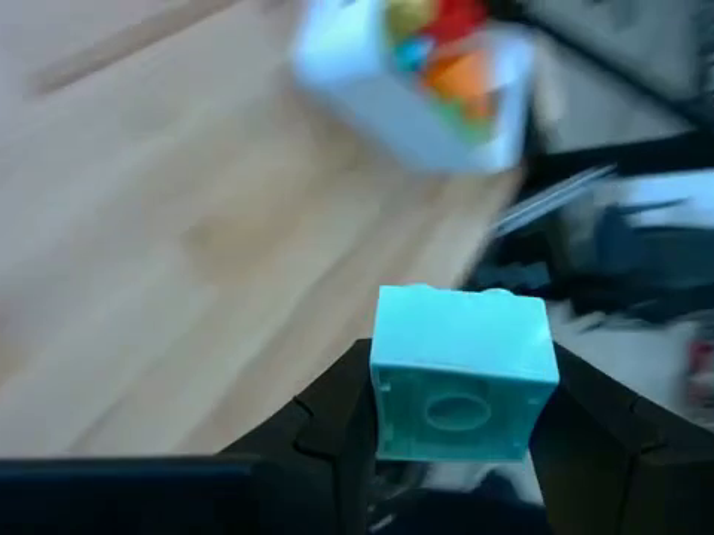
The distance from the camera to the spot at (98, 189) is 255 millimetres.
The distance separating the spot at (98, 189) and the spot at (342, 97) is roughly 171 millimetres.
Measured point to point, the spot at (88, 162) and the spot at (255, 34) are 137 millimetres apart.
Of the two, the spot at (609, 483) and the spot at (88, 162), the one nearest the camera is the spot at (609, 483).
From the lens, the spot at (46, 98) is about 239 millimetres away.
